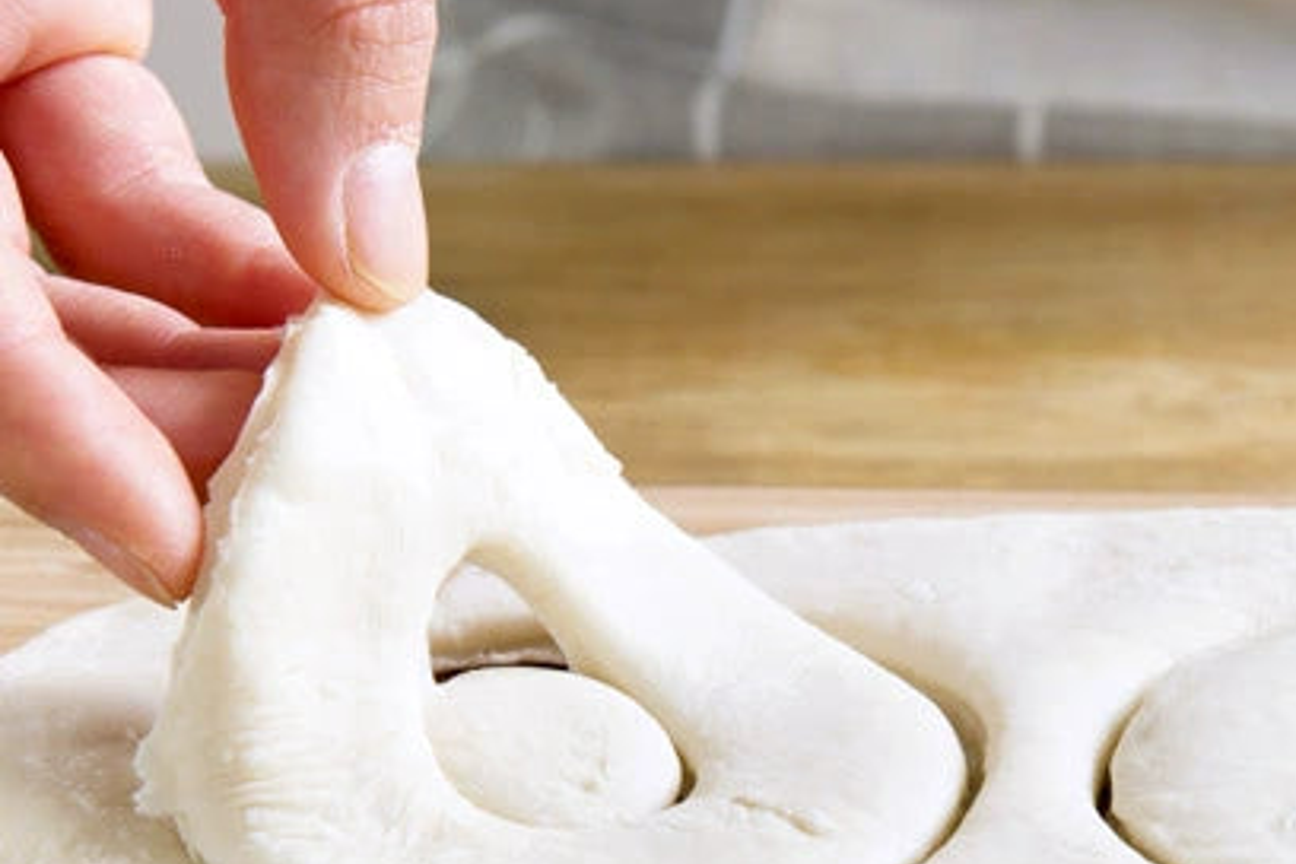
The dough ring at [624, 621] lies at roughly 506mm from the camera.
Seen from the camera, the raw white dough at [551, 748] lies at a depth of 498mm.
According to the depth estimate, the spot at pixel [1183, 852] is 477mm from the camera.
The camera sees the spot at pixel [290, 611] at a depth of 480mm.
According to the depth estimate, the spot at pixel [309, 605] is 481mm from the camera.
